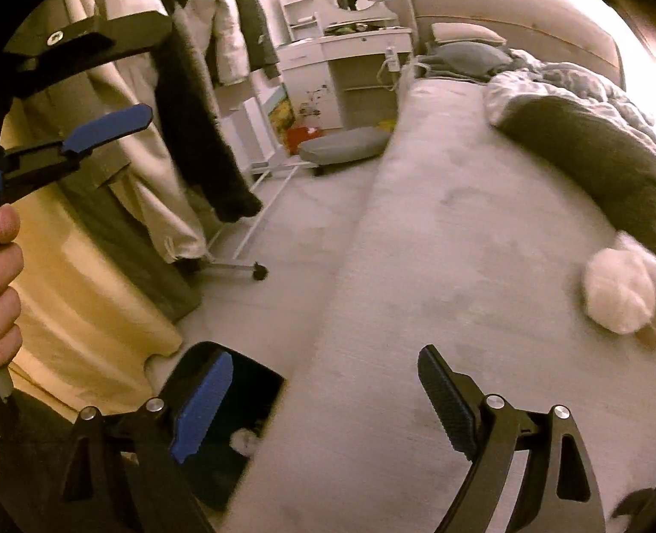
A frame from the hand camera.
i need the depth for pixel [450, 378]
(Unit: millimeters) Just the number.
82
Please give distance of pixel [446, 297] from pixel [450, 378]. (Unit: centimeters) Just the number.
9.0
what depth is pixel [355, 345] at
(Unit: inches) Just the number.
6.4
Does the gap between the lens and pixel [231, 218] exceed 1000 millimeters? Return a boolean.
false
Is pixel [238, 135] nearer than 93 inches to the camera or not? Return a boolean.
true
